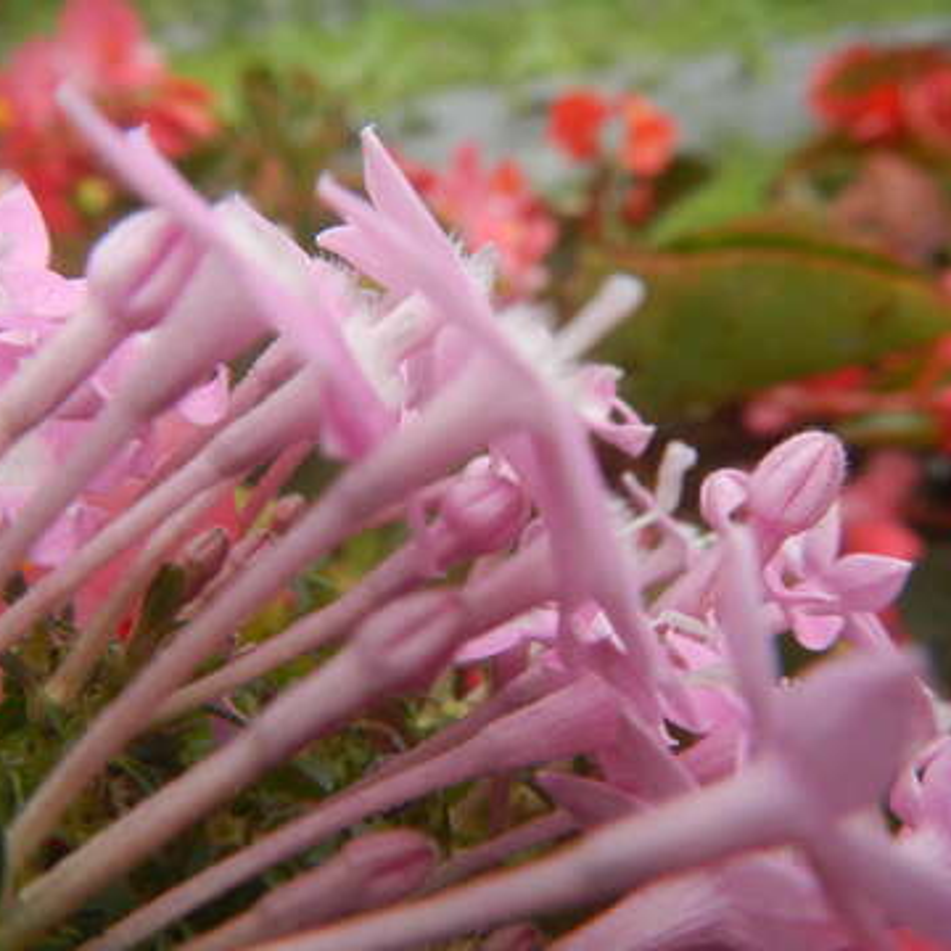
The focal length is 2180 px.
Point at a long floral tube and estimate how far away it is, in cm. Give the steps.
Position in the image: (270, 577)
Edges: (11, 830), (487, 381)
Size in the image = sqrt((487 - 11)**2 + (830 - 381)**2) = 654 px
Actual size ~ 2.3 cm
Depth = focal length * actual size / size in the image = 2180 * 2.3 / 654 = 7.7 cm
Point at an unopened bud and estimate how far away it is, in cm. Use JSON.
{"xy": [138, 268], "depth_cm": 8.1}
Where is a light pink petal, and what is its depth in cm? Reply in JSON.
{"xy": [851, 727], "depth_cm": 6.7}
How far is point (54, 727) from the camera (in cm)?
9.2
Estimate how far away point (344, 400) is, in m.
0.073
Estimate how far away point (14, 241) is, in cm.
9.6
